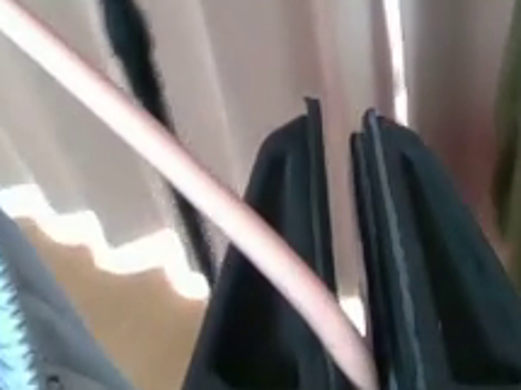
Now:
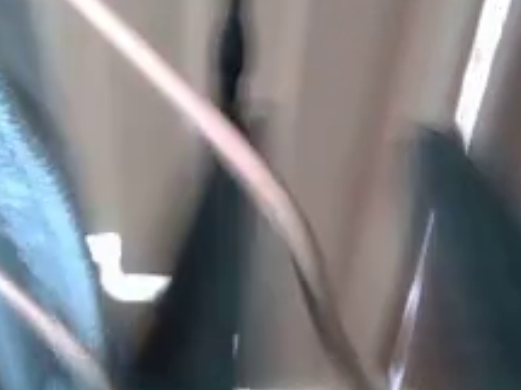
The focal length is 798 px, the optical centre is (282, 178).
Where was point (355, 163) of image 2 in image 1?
[298, 73]
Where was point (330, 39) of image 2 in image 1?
out of view
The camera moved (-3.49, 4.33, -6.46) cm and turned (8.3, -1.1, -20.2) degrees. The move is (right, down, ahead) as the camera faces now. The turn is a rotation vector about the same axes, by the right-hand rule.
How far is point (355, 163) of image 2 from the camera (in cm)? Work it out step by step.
In image 1: (298, 73)
Lens distortion: small
Corrected for the turn = (298, 73) rotated by (-8.3, 1.1, 20.2) degrees = (328, 201)
Shift in y = 201 - 163 = 38 px
Pixels from centre = 201 - 178 = 23 px
Depth = (focal length × move down - pixels from centre × move ahead) / shift = (798 × 4.33 - 23 × (-6.46)) / 38 = (3455.34 - (-148.58)) / 38 = 3603.92 / 38 = 94.8 cm
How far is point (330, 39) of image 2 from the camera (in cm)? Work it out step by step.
In image 1: out of view, so can't triangulate
Depth by eye ≈ 86.0 cm
